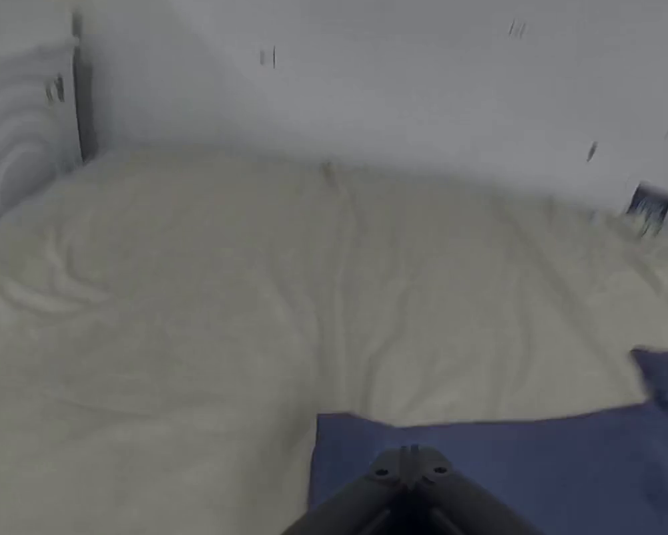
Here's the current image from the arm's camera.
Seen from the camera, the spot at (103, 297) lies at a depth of 452 millimetres.
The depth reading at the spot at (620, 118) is 862 millimetres.
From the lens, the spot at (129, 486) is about 270 millimetres away.
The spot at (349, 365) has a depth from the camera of 397 millimetres.
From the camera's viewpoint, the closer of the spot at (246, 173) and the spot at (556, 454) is the spot at (556, 454).
